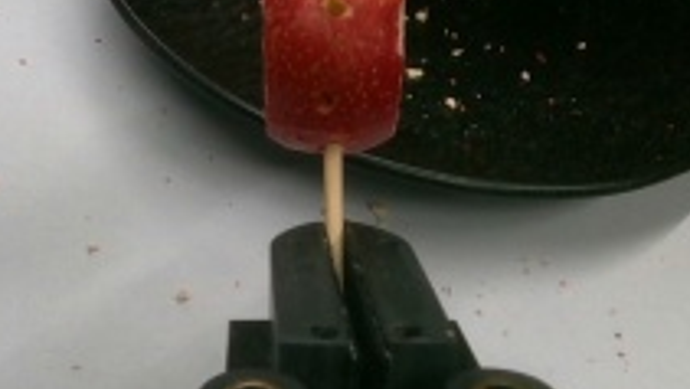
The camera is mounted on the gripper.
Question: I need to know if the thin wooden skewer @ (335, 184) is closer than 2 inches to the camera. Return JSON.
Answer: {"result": false}

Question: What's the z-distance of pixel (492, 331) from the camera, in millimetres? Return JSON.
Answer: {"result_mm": 168}

